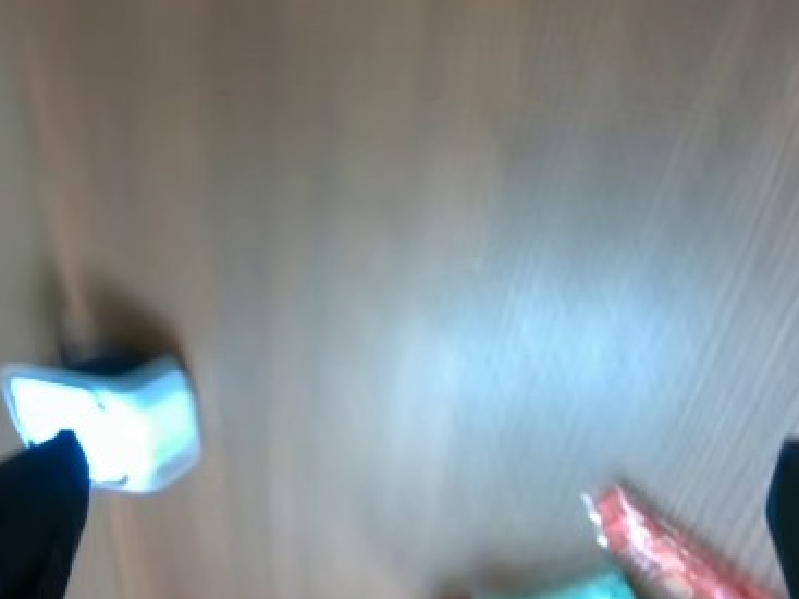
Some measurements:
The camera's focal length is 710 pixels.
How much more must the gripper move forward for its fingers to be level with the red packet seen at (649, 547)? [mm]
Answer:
229 mm
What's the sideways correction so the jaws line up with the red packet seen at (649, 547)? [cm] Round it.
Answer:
13 cm right
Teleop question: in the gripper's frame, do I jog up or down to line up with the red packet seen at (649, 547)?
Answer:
down
